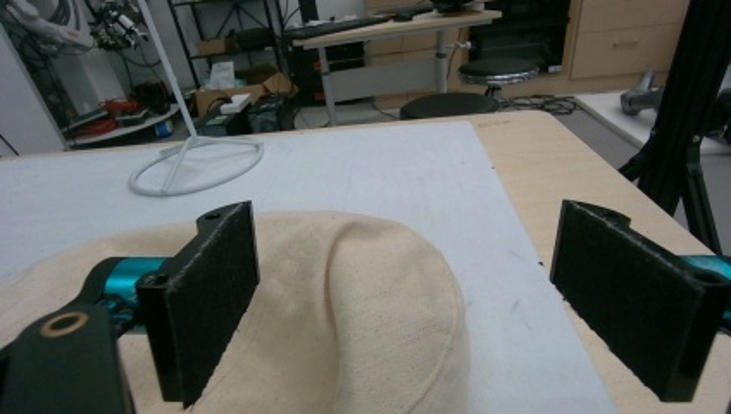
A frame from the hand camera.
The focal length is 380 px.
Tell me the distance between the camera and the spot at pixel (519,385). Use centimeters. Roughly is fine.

Roughly 15 centimeters.

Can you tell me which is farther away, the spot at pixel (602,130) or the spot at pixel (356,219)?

The spot at pixel (602,130).

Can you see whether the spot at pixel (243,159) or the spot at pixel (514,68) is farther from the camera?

The spot at pixel (514,68).

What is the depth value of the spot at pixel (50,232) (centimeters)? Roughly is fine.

Roughly 31 centimeters.

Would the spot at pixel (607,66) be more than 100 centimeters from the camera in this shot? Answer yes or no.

Yes.

